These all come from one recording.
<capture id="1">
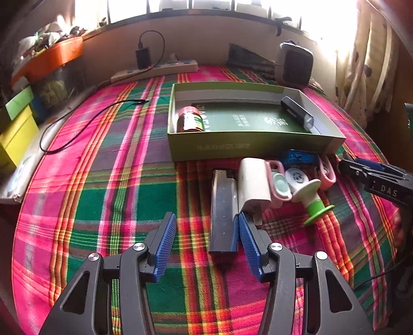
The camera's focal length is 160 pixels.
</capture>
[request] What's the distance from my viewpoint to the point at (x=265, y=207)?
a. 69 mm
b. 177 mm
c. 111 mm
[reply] c
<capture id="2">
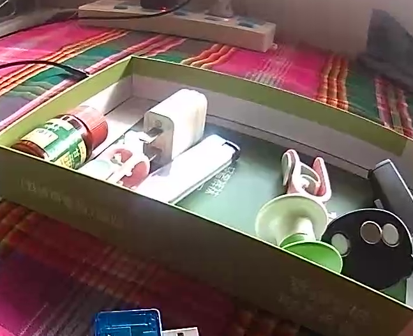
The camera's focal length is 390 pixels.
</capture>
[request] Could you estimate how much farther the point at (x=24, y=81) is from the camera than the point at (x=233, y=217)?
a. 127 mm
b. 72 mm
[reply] a
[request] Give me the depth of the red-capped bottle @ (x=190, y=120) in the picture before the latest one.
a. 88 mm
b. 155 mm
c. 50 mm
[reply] b
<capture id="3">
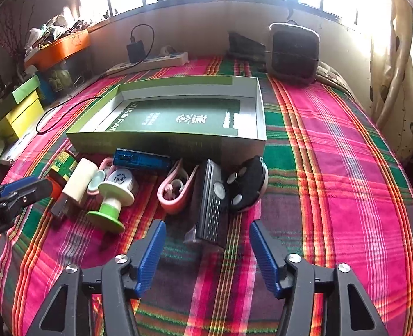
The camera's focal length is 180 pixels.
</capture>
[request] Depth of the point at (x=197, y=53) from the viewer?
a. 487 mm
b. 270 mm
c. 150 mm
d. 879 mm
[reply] a
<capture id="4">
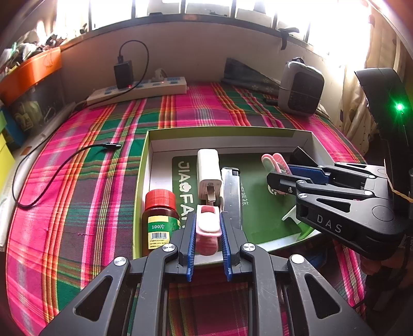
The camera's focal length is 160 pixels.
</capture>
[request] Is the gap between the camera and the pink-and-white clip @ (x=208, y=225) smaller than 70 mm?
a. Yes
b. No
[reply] b
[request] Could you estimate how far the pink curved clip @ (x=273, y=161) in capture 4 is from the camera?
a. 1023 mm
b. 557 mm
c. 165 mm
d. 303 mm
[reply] c
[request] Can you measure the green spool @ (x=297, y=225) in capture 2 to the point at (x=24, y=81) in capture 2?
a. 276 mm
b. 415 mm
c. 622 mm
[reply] a
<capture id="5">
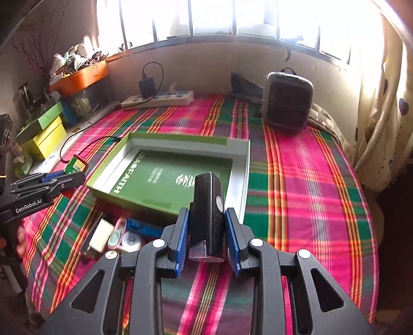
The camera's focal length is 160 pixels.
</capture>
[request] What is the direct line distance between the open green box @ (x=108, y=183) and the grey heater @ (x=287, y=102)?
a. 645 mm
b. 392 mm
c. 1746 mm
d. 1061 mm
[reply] b
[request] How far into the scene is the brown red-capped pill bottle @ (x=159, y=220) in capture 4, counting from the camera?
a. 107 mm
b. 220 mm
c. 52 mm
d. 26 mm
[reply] a
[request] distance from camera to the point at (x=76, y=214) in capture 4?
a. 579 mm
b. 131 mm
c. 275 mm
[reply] b
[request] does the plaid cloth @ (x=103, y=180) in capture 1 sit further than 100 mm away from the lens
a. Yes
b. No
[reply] a
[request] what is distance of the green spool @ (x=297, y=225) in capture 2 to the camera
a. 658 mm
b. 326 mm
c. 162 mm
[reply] c
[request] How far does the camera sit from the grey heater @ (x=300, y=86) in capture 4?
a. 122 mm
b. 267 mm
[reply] b
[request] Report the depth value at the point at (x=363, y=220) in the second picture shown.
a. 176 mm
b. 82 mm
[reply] a
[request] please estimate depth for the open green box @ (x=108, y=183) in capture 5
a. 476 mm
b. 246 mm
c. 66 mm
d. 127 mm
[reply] b
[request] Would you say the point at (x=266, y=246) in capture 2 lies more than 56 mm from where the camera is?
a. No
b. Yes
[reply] b
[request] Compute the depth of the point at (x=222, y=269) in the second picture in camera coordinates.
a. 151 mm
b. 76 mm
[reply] a
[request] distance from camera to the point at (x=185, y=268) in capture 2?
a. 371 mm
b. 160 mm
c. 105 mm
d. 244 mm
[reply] b
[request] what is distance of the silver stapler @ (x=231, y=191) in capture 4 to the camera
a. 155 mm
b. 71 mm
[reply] a
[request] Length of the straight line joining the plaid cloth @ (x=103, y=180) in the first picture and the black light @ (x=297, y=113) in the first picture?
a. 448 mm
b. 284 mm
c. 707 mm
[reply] b
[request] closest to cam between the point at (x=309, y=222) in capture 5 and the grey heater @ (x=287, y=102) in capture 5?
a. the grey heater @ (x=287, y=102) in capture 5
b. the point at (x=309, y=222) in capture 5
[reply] b
